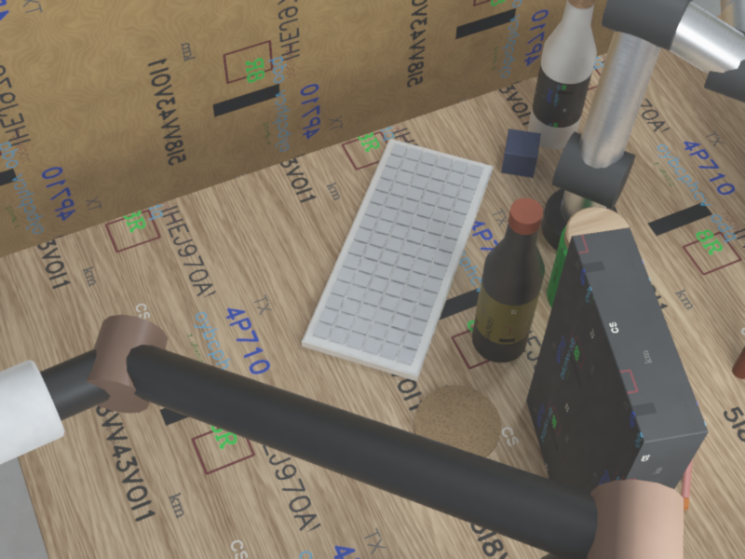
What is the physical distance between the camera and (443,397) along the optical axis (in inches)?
46.83

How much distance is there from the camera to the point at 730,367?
1.219 metres

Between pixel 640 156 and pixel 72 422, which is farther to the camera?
pixel 640 156

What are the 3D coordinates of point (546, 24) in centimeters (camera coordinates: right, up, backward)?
(26.7, 39.1, -174.5)

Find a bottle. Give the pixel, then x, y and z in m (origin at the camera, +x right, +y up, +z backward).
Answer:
(510, 287), at (0.134, -0.008, -1.099)

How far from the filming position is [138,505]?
1.123 meters

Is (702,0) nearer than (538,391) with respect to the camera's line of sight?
No

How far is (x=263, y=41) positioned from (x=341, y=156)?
0.808 ft

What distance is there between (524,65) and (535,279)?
78.4 cm

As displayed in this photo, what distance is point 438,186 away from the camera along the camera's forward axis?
1.327 meters

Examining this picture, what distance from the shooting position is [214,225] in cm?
131.2

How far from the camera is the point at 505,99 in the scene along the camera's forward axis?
142.8 centimetres

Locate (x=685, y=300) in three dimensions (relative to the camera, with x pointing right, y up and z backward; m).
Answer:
(0.349, -0.023, -1.265)

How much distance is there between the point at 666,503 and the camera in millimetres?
724

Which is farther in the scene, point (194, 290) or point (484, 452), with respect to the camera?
point (194, 290)

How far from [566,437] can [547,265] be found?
0.286 m

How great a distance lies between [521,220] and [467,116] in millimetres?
403

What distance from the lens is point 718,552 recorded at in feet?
3.626

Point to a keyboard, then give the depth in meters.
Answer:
[399, 260], 1.269 meters
